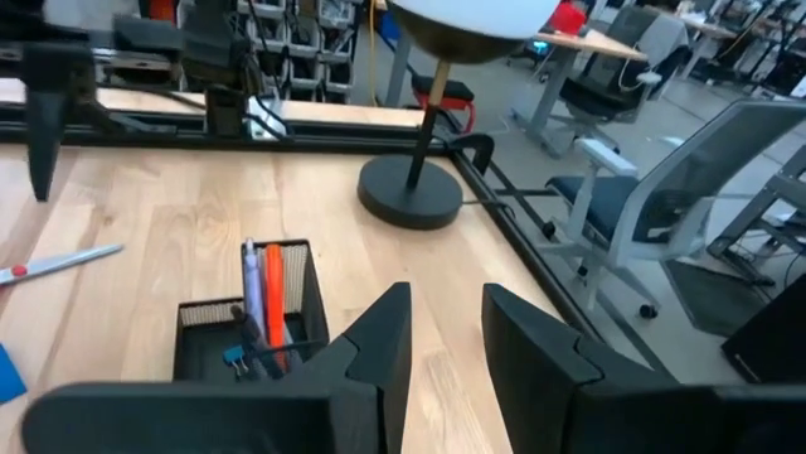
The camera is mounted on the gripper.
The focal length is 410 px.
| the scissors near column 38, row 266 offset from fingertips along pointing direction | 23.8 centimeters |
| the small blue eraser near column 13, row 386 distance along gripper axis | 13.6 centimeters |
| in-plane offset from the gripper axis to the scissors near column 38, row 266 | Left: 34.7 centimeters / down: 10.7 centimeters |
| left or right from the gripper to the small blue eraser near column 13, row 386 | Left |
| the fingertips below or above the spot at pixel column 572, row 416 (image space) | Above |
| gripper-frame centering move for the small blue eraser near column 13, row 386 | Left: 29.3 centimeters / down: 15.3 centimeters |
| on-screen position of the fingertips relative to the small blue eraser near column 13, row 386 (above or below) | Above |
